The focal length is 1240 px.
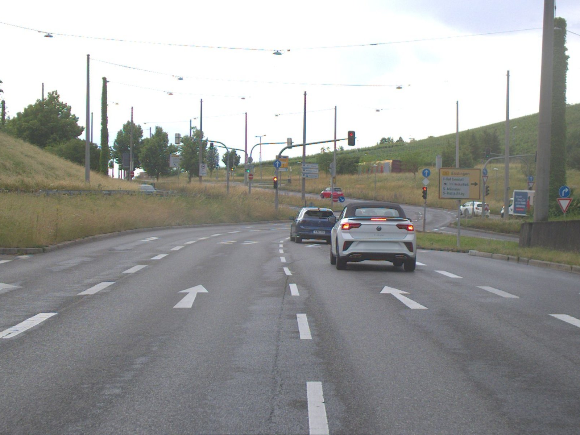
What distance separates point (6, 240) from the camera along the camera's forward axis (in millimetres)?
32357

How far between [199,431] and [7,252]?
23.3 meters

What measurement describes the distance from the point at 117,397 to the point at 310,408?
4.76ft

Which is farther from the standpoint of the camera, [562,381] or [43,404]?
[562,381]

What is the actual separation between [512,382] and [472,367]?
2.64 feet

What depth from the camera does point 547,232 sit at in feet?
128

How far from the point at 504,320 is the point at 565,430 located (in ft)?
23.4

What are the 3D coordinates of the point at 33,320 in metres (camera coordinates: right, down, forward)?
(-3.08, 1.23, 14.86)

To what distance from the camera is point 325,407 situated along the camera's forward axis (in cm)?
878

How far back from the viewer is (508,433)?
7970 mm

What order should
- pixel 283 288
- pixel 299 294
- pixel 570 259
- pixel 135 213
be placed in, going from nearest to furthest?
1. pixel 299 294
2. pixel 283 288
3. pixel 570 259
4. pixel 135 213

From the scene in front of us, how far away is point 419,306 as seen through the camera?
17.0m

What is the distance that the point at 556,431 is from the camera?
7972mm

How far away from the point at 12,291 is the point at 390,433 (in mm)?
12250

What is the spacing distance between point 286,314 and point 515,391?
21.2 feet

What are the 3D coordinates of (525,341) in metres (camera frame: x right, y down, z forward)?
(2.42, 1.27, 12.82)

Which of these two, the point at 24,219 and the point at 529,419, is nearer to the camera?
the point at 529,419

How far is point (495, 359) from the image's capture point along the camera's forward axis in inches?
452

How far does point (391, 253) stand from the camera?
26952mm

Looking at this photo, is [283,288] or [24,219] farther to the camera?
[24,219]

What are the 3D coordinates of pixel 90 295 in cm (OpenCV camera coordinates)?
(-296, 116, 1845)

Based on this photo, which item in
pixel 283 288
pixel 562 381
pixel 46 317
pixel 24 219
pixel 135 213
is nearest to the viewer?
pixel 562 381

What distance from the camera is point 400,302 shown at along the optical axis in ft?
58.0
